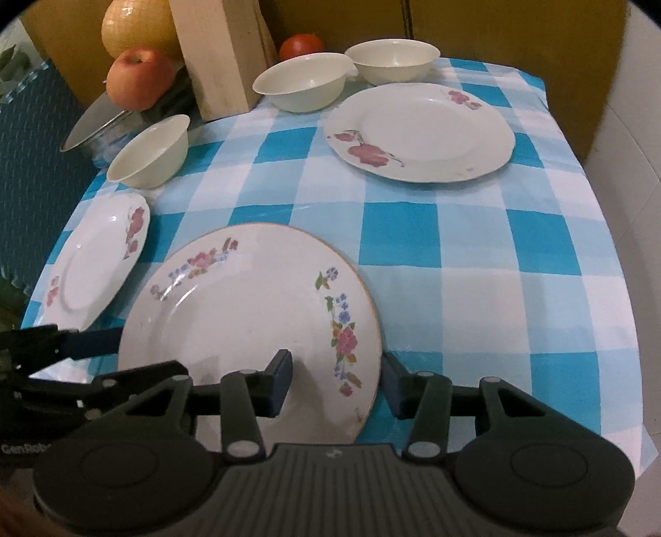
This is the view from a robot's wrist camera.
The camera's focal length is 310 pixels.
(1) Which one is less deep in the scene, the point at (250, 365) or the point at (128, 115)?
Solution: point at (250, 365)
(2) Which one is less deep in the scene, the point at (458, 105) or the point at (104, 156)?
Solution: point at (458, 105)
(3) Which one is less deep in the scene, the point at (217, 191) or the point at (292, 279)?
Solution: point at (292, 279)
